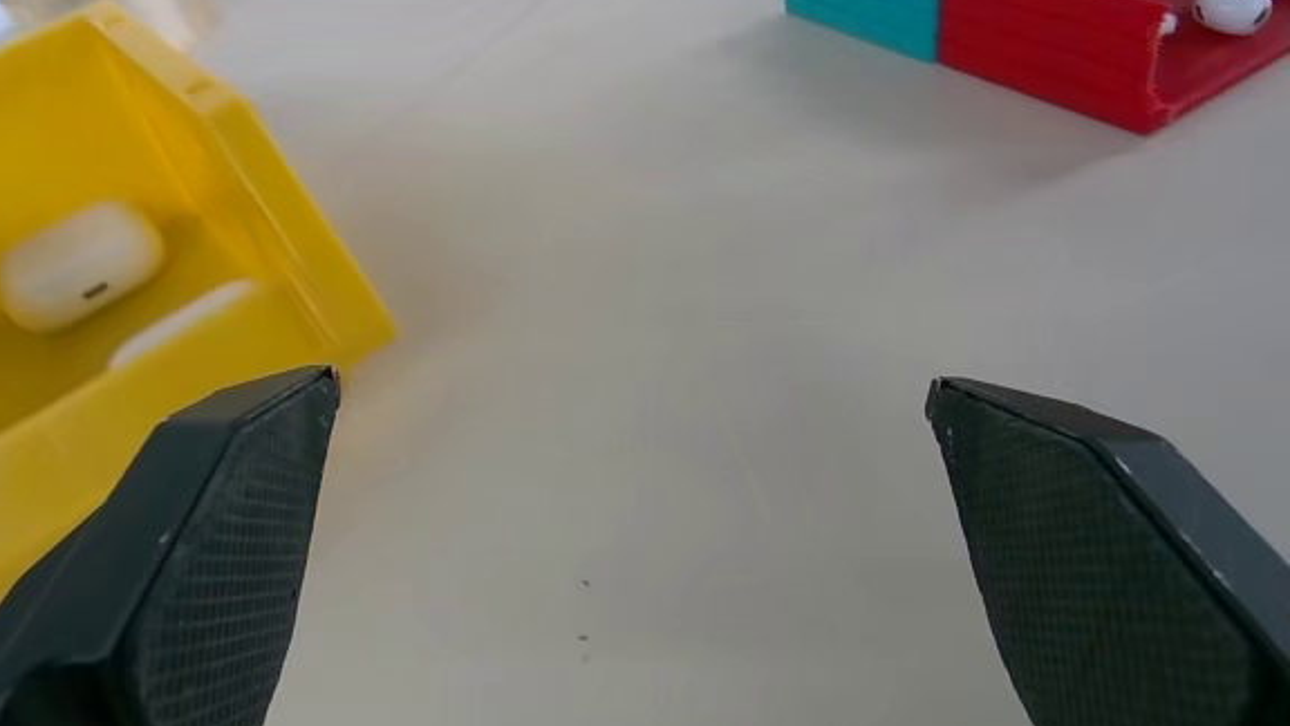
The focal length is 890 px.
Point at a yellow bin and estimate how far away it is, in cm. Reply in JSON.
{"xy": [281, 236], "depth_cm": 22.8}
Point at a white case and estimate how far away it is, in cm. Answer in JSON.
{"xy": [81, 263], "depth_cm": 28.7}
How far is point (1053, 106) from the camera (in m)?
0.268
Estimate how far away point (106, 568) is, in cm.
6.0
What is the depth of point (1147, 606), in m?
0.065
